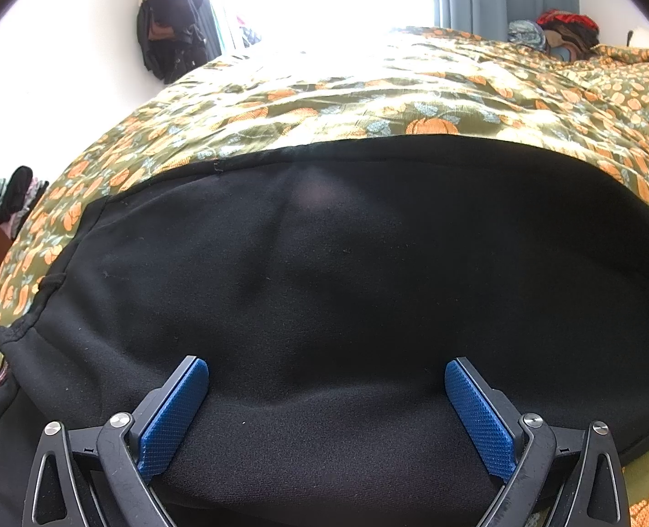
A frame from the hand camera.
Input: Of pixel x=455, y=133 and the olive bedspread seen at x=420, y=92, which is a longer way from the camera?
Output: olive bedspread seen at x=420, y=92
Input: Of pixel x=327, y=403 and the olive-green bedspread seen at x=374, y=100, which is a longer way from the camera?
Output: olive-green bedspread seen at x=374, y=100
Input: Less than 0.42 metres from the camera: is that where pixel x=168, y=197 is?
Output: Yes.
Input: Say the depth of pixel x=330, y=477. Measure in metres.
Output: 0.065
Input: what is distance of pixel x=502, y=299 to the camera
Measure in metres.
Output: 0.101
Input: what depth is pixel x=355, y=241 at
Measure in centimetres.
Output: 12.5
